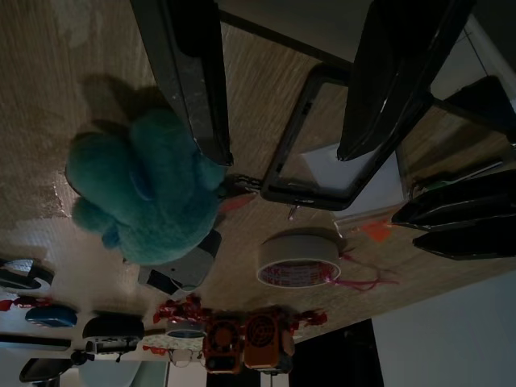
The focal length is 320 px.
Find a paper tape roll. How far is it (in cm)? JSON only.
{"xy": [294, 269], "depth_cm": 40.6}
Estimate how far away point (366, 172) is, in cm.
23.9
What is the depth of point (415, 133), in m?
0.210
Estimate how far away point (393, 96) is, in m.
0.070
